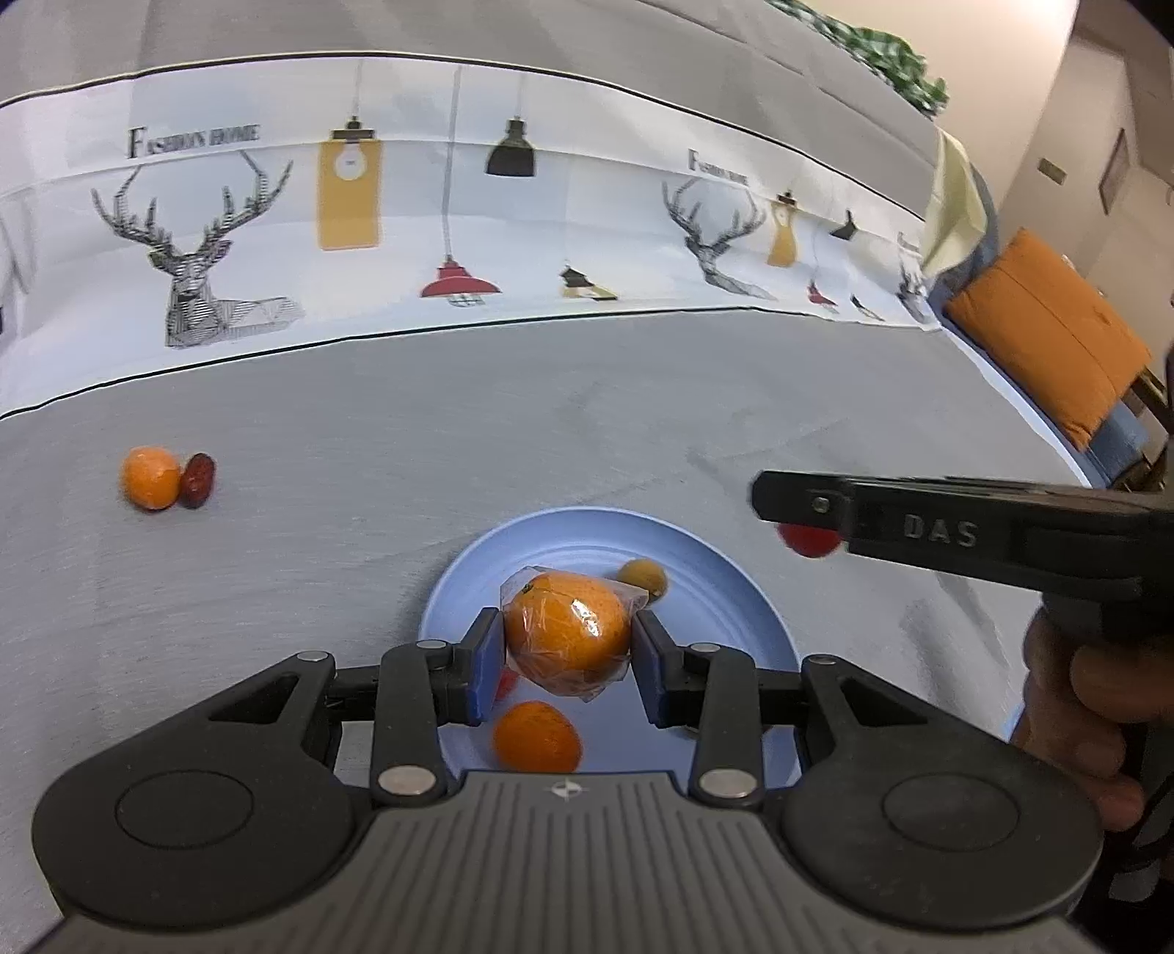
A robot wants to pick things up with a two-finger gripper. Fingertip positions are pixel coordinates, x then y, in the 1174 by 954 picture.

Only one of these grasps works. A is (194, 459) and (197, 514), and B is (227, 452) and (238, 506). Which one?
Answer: A

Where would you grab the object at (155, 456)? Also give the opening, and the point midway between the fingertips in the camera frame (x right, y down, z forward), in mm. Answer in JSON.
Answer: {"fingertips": [[125, 533], [208, 444]], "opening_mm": 81, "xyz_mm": [-236, -2, 255]}

